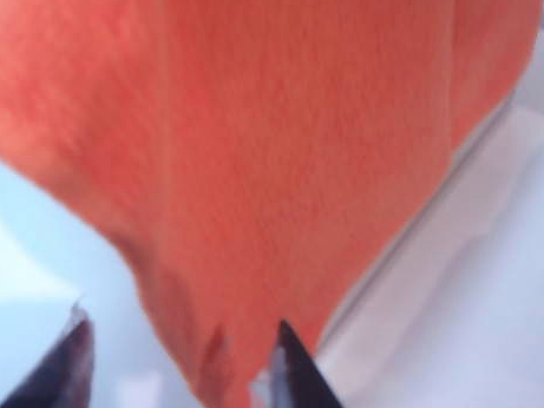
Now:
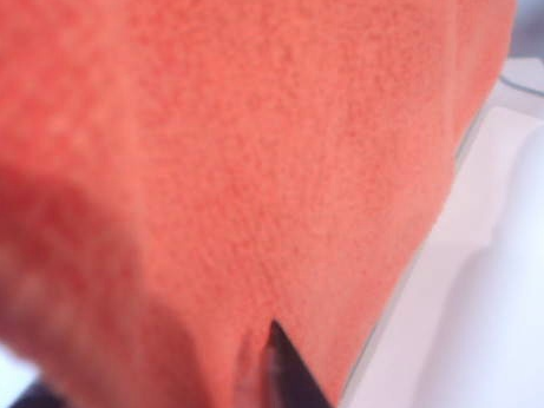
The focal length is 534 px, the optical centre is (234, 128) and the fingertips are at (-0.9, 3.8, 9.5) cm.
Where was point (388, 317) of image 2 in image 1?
[382, 276]
